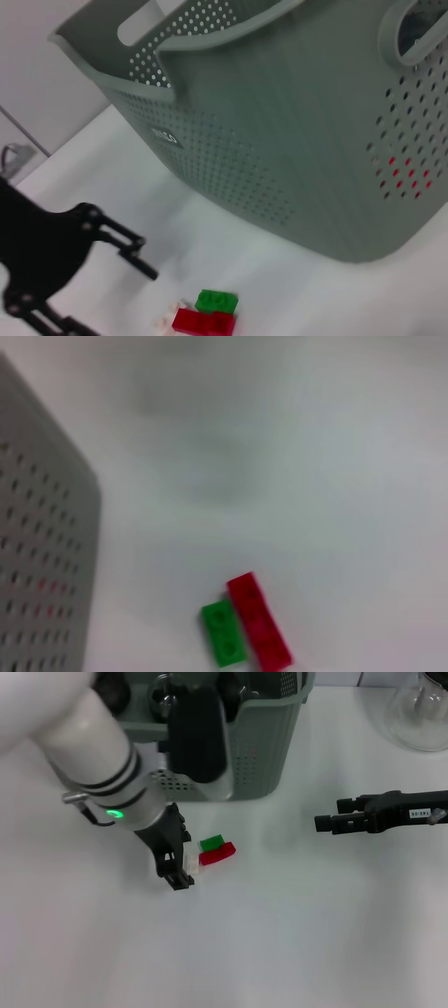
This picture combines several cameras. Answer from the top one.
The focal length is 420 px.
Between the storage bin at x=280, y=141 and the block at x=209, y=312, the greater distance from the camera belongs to the block.
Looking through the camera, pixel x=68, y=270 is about 314 mm away.
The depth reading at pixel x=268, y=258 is 347 mm.
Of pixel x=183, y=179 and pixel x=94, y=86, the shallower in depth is pixel x=183, y=179.
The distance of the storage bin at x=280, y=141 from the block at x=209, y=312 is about 170 mm.
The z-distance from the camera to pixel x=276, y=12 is 168 mm.
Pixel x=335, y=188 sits 238 mm from the camera.
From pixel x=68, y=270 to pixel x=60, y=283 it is 11 mm.
